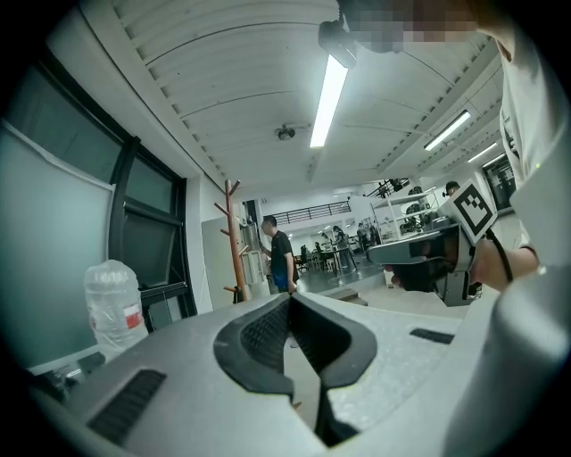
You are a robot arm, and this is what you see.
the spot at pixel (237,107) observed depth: 4 feet
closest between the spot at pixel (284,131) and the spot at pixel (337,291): the spot at pixel (284,131)
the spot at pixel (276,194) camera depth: 10 feet
